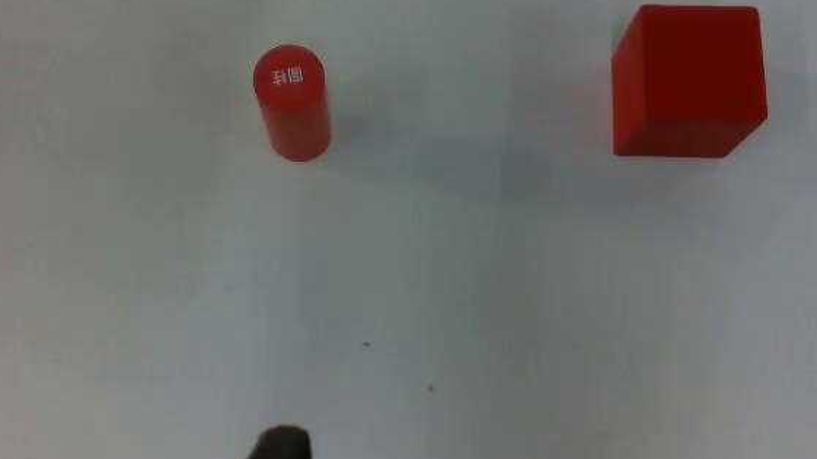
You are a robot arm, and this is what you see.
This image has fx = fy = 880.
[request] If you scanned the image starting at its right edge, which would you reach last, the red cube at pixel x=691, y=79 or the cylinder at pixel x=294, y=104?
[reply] The cylinder.
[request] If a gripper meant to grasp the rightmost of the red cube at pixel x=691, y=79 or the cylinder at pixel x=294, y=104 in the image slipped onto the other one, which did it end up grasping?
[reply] The cylinder.
